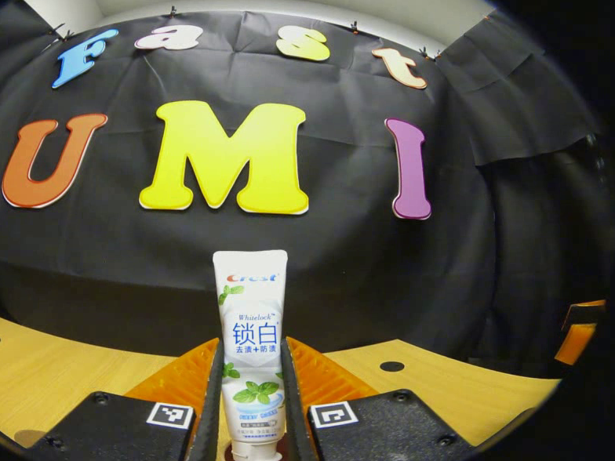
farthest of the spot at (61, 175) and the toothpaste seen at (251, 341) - The spot at (61, 175)
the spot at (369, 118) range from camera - 64.7cm
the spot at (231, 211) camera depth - 49.3cm
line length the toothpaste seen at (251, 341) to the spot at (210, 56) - 79.9cm
